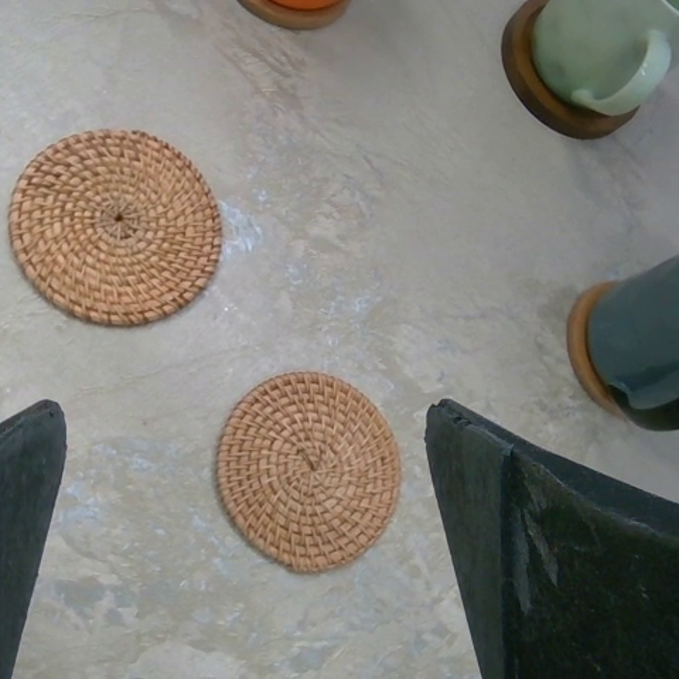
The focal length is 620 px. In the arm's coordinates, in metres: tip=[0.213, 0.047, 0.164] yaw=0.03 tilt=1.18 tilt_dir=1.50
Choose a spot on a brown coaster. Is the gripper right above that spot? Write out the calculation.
Brown coaster: pixel (113, 218)
Going straight down, the gripper lands at: (173, 466)
Error right in the picture ≈ -0.035 m
Error up in the picture ≈ 0.123 m
Picture right, in the arm's axes = (cos(yaw), sin(yaw)) = (cos(0.03), sin(0.03)) = (1.000, 0.030)
Picture up, in the arm's axes = (-sin(yaw), cos(yaw)) = (-0.030, 1.000)
Move = error right × picture right + error up × picture up = -0.035 × (1.000, 0.030) + 0.123 × (-0.030, 1.000) = (-0.039, 0.122) m
Goal = tip + move = (0.213, 0.047) + (-0.039, 0.122) = (0.174, 0.169) m
Length of the move = √((-0.039)² + 0.122²) = 0.128 m
Lined up (within 0.02 m)? 0.128 ≥ 0.02, so no
